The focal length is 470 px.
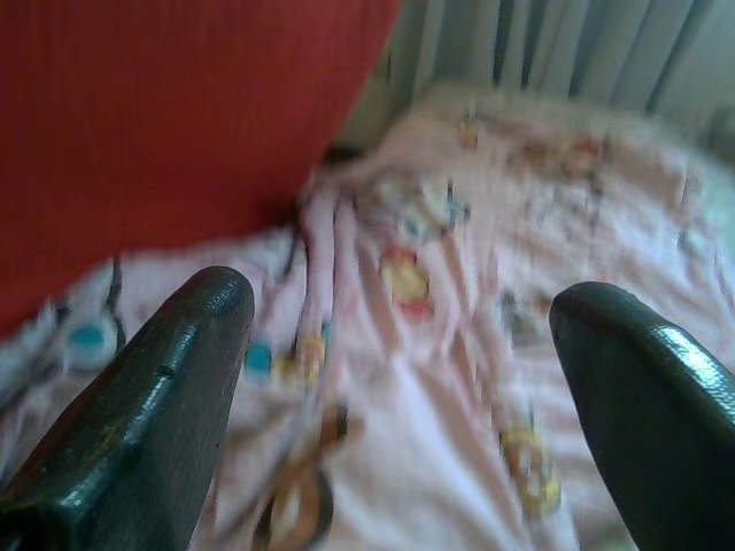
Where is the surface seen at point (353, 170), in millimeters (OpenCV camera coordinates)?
(-30, -189, 830)

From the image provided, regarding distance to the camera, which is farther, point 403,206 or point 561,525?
point 403,206

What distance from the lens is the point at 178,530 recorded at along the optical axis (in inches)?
2.70

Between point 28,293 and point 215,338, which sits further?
point 28,293

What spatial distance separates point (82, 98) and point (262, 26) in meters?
0.16

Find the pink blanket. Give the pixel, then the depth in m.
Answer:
[436, 379], 0.437 m

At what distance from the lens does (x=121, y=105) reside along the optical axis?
291mm

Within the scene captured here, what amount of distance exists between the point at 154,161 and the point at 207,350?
33.2cm

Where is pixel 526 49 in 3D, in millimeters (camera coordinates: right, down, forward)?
(441, -635, 1287)

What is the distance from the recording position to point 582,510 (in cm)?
38.7

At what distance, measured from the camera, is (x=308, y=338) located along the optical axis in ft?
1.51

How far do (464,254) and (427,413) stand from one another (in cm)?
32.2

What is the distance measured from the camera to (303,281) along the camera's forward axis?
0.53 m

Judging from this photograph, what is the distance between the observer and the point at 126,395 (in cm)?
6.0

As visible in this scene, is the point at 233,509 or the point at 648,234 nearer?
the point at 233,509

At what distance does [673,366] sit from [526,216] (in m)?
0.75

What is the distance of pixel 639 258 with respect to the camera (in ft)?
2.33

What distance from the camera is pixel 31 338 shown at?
0.35 meters
